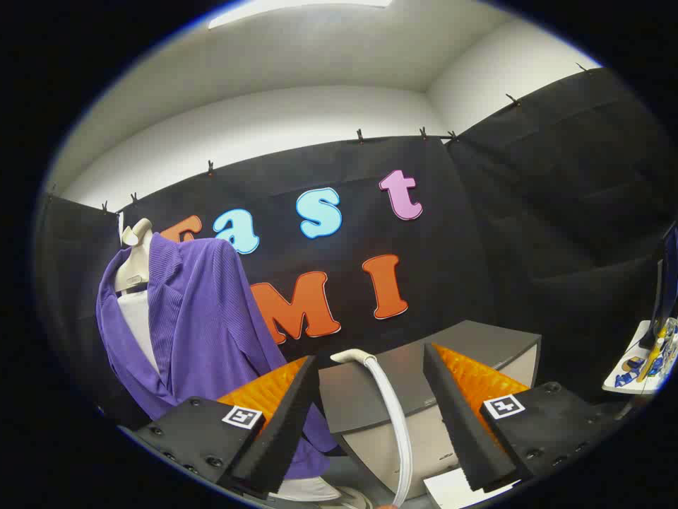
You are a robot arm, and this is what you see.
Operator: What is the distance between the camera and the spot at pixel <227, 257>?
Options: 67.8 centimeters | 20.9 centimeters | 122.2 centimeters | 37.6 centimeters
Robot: 37.6 centimeters
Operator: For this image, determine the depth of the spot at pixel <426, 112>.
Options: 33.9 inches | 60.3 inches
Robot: 60.3 inches
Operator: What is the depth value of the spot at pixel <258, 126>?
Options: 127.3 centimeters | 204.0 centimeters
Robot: 127.3 centimeters
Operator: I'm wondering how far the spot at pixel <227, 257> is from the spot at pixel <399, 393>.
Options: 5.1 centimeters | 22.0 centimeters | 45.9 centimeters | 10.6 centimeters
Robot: 45.9 centimeters
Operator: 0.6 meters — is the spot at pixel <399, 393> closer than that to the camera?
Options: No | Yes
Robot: Yes
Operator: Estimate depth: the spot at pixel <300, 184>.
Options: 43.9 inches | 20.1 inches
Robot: 43.9 inches
